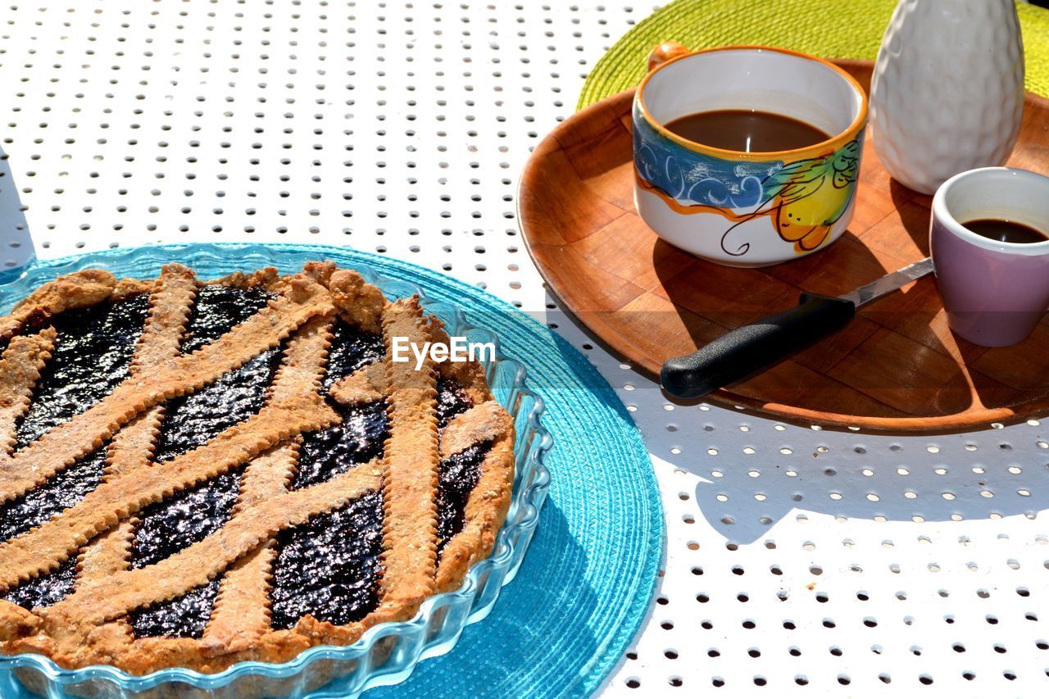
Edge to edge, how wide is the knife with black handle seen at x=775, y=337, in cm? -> About 2.0 cm across.
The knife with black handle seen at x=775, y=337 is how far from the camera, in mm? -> I'd estimate 860 mm.
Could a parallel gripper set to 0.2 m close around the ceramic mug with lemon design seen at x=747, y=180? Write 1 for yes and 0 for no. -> 1
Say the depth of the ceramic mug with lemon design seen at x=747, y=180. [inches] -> About 35.2 in from the camera.
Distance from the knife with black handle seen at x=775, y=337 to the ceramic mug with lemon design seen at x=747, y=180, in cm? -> Close to 8.2 cm.
